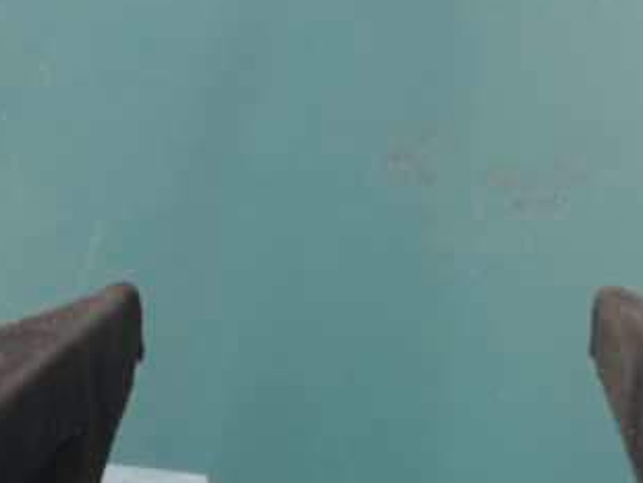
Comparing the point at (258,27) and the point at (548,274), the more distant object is the point at (258,27).
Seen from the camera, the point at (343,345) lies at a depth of 325 mm.
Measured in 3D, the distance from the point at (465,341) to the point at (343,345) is 30 mm.
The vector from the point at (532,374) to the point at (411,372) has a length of 29 mm.
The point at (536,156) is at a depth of 377 mm.
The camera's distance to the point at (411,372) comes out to 321 mm.
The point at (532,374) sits 324 mm from the camera.
